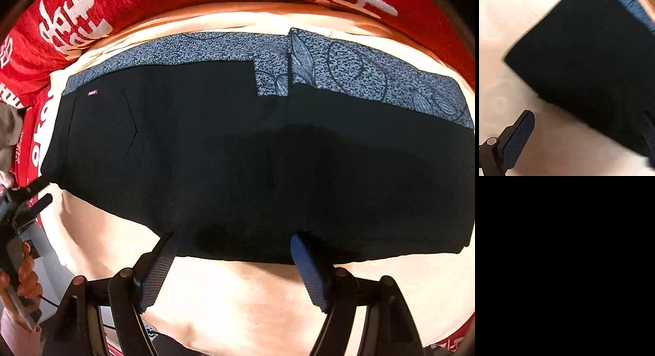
Q1. Find the depth of the point at 540,56.
A1. I'd estimate 192 millimeters.

Q2. In this picture, how far from the camera is the point at 520,39?
A2. Roughly 186 millimeters from the viewpoint.

Q3. At what distance from the camera does the point at 552,46 appear?
A3. It's 194 millimeters away.

Q4. Distance, the point at 520,39 to the point at 514,103?
A4. Close to 89 millimeters.

Q5. Camera-to-point at 516,101 range?
A5. Close to 189 millimeters.

Q6. How far away does the point at 514,103 sit from the point where this was shot?
A6. About 188 millimeters.

